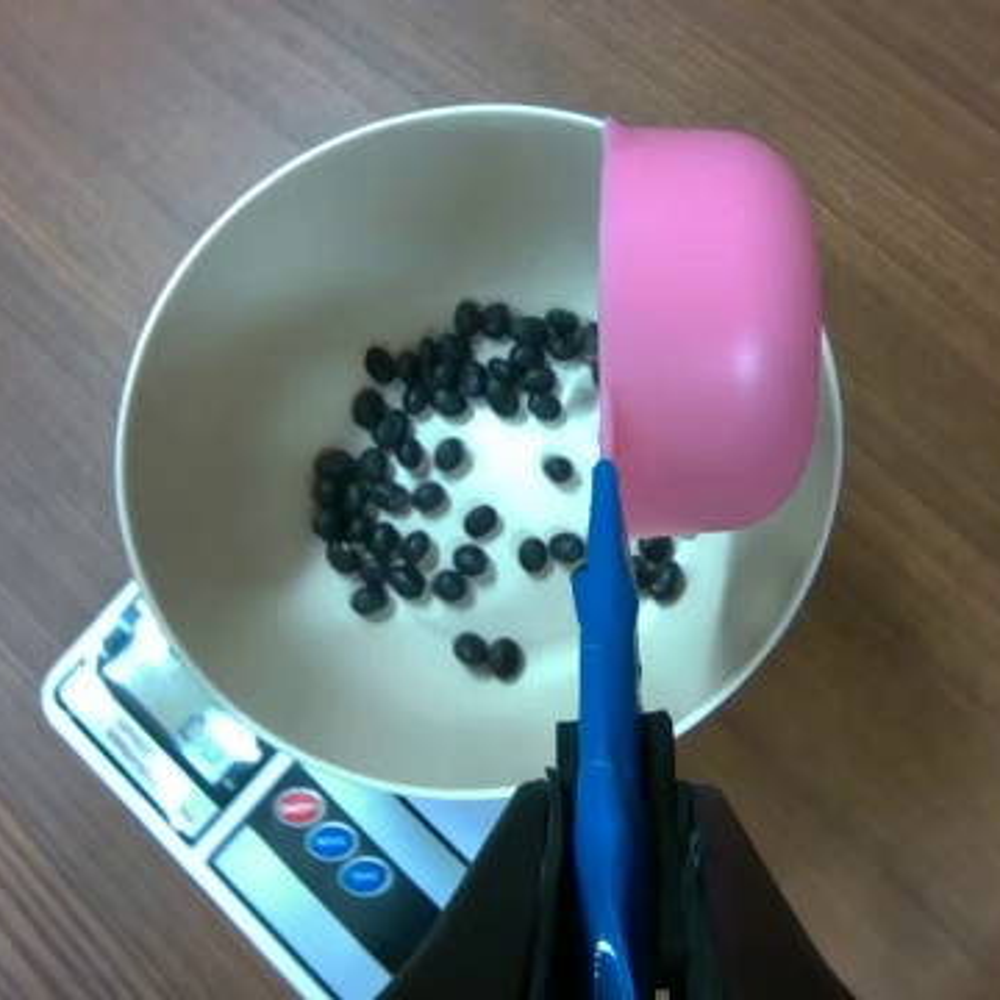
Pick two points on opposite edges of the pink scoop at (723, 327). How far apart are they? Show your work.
Real size ≈ 3.3 cm
Edge pixels: (601, 327), (820, 327)
Apparent size = 820 − 601 = 219 px
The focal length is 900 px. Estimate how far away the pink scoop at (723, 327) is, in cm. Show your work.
Depth = focal length × real size ÷ apparent size = 900 × 3.3 ÷ 219 = 13.6 cm
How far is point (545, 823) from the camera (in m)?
0.08
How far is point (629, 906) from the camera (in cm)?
7.5
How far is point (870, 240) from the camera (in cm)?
33.1
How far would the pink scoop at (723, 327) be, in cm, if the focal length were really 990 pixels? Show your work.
Depth = focal length × real size ÷ apparent size = 990 × 3.3 ÷ 219 = 14.9 cm
